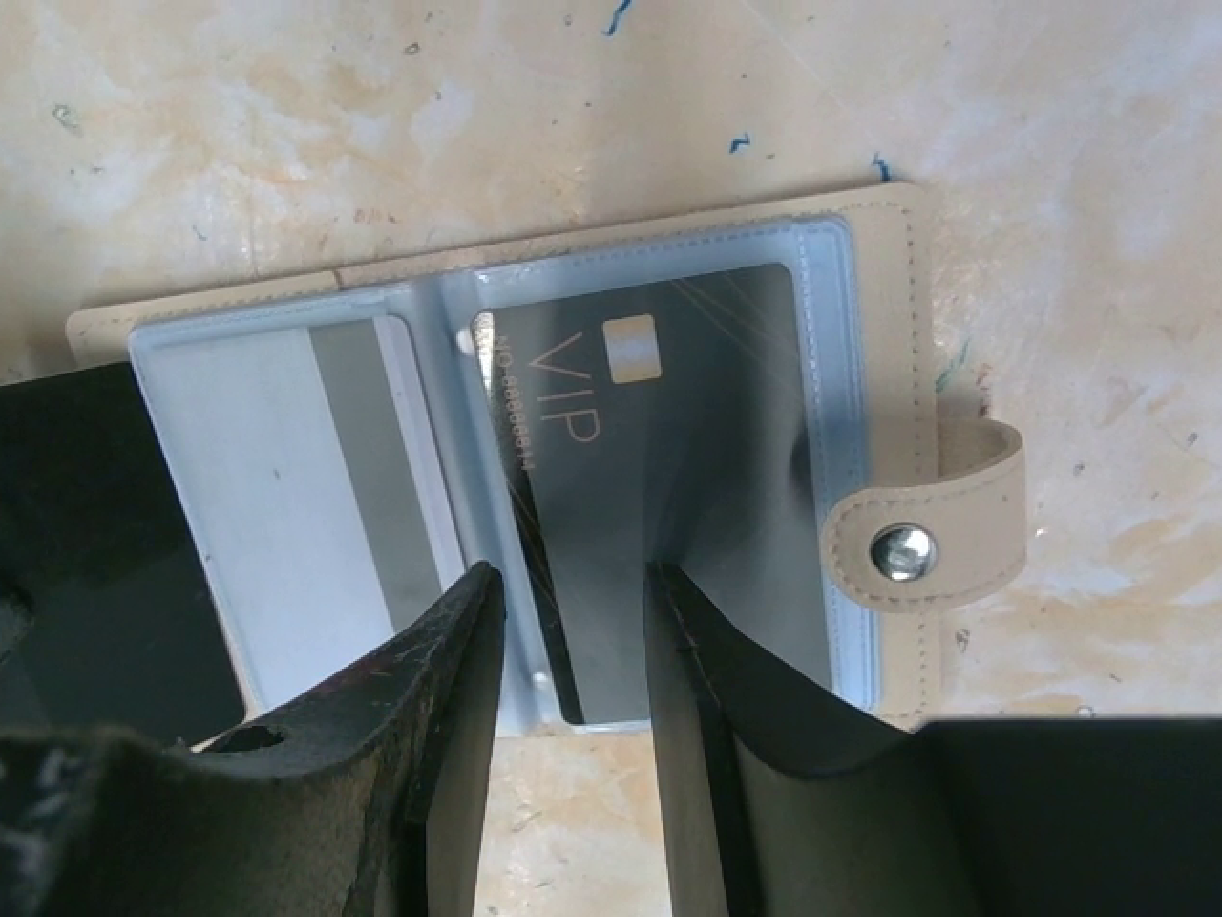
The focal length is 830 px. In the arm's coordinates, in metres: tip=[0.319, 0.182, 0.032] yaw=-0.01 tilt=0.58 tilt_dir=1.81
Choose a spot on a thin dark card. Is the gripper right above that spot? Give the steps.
Thin dark card: pixel (646, 383)
Spot straight below the gripper: (584, 558)
Offset right in the picture ≈ 0.011 m
Offset up in the picture ≈ 0.035 m
Picture right, in the arm's axes = (cos(yaw), sin(yaw)) = (cos(-0.01), sin(-0.01)) = (1.000, -0.010)
Picture up, in the arm's axes = (-sin(yaw), cos(yaw)) = (0.010, 1.000)
Move = offset right · picture right + offset up · picture up = 0.011 · (1.000, -0.010) + 0.035 · (0.010, 1.000) = (0.011, 0.035) m
Target = tip + move = (0.319, 0.182) + (0.011, 0.035) = (0.330, 0.217) m
Length of the move = √(0.011² + 0.035²) = 0.037 m
Lined up (within 0.02 m)? 0.037 ≥ 0.02, so no
